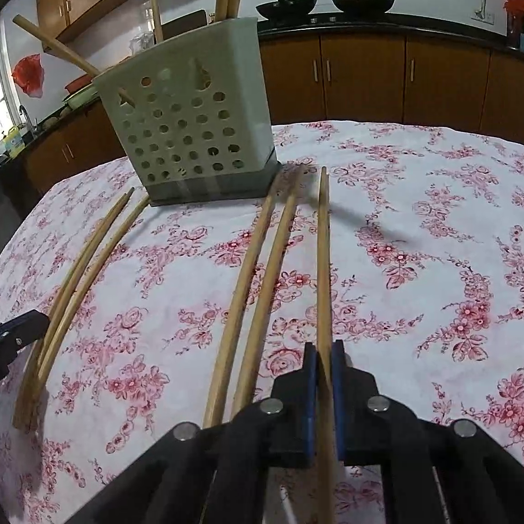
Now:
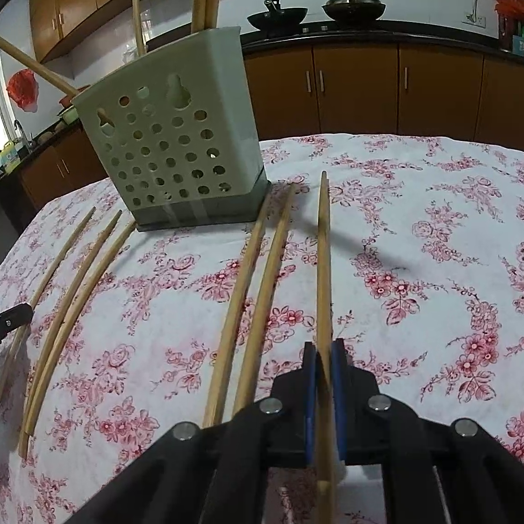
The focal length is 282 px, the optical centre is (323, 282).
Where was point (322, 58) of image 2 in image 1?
[329, 48]
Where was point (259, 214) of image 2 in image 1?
[269, 190]
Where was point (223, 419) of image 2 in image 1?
[233, 372]
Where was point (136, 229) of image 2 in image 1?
[149, 204]
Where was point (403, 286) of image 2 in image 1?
[402, 256]
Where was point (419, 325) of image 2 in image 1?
[417, 290]
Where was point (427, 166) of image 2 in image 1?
[428, 153]
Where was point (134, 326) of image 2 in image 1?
[148, 291]
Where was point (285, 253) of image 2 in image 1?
[294, 225]
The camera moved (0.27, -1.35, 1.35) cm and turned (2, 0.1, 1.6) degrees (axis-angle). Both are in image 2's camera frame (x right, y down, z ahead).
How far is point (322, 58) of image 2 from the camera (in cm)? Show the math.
In image 1: (329, 48)
Lens distortion: too large to triangulate
Estimated depth ~ 94.5 cm
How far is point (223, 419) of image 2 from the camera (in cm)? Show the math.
In image 1: (233, 372)
Lens distortion: too large to triangulate
Estimated depth ~ 11.3 cm
